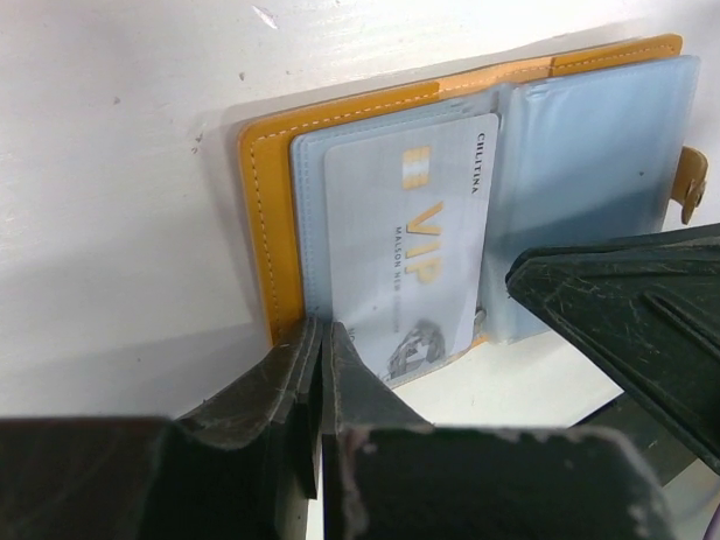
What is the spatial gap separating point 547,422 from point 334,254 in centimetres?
18.4

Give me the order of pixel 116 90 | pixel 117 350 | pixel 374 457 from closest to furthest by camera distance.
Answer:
pixel 374 457 < pixel 116 90 < pixel 117 350

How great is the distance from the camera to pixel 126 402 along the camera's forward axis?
0.13 m

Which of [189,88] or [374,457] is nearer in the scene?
[374,457]

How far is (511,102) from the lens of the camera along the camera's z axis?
0.15 metres

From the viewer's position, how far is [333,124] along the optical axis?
0.13m

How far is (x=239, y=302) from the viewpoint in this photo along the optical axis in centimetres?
13.8

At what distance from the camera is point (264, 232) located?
0.423 ft

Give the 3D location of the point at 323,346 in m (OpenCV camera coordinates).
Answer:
(-0.009, 0.018, 0.118)

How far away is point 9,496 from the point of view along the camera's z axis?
0.095 feet

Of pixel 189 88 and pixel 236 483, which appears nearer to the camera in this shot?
pixel 236 483

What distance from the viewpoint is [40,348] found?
0.372 ft

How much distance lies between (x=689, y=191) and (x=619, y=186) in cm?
3.8

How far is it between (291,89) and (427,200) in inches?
1.92

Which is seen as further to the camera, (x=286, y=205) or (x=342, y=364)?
(x=286, y=205)

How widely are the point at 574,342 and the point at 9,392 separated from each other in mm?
150

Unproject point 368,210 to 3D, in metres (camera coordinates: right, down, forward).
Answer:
(0.002, -0.016, 0.137)

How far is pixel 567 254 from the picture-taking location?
0.15 meters

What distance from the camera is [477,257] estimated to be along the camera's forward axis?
167 mm

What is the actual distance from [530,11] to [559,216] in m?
0.06

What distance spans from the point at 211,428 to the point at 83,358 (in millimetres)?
69

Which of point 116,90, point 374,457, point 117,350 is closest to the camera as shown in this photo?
point 374,457

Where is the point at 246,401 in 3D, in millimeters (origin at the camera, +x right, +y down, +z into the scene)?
(-19, 22, 83)
